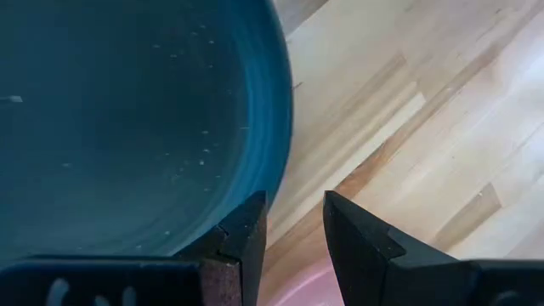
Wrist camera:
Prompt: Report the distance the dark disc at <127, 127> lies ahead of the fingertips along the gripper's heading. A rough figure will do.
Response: Estimated 3 centimetres.

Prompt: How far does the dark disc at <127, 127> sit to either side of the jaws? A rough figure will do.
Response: I'd say 8 centimetres to the left.

